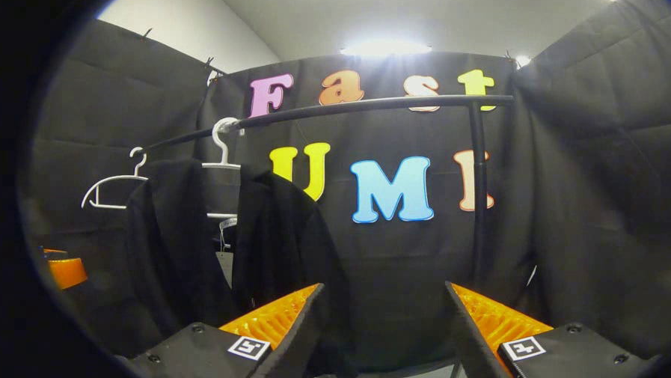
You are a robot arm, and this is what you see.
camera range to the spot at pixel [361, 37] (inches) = 95
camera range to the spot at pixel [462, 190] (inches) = 35
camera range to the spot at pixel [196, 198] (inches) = 14
